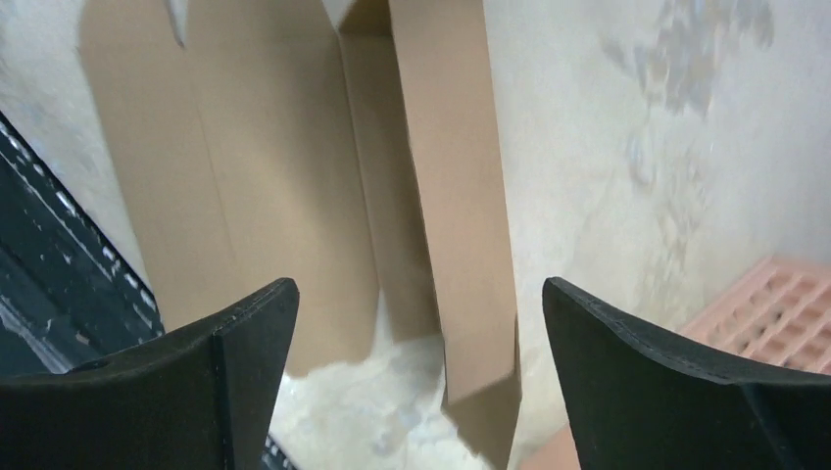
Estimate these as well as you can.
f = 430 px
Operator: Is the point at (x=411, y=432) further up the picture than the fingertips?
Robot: no
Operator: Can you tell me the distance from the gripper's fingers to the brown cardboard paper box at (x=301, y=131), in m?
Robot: 0.171 metres
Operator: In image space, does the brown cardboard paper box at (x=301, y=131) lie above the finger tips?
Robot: yes
